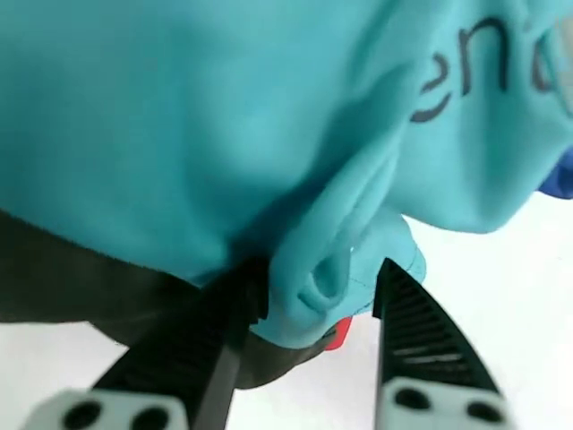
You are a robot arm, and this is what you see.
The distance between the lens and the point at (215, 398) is 8.7 centimeters.
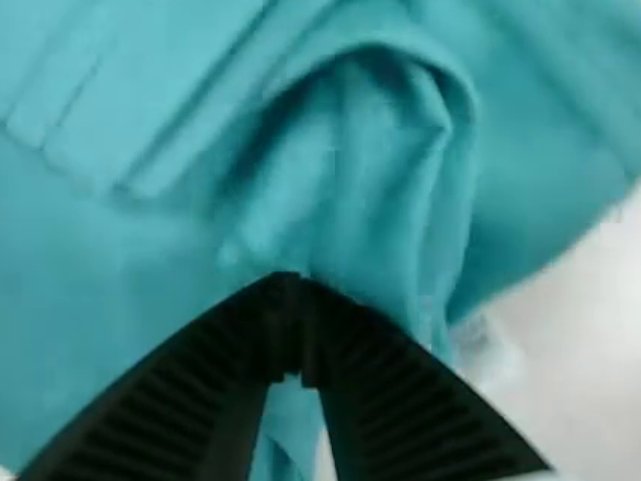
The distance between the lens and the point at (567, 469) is 19.3 centimeters.
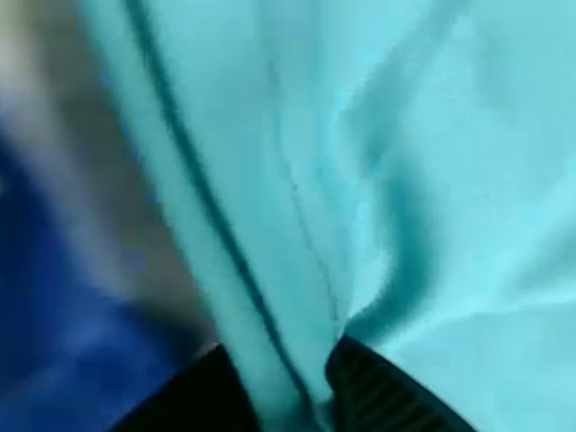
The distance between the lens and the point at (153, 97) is 11.2 centimeters.
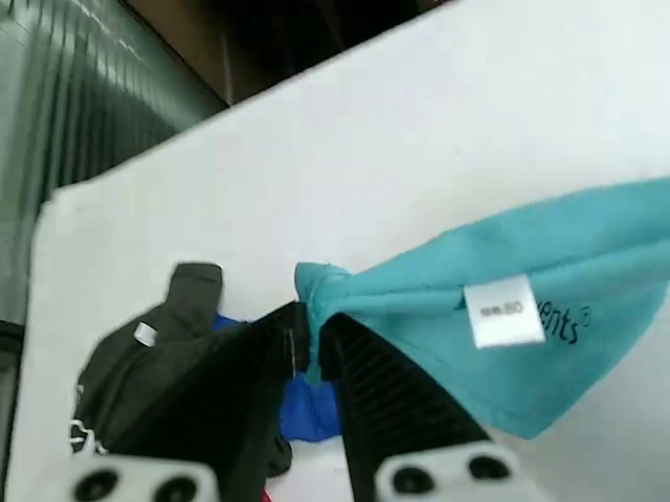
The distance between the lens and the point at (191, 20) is 138.9 centimeters.
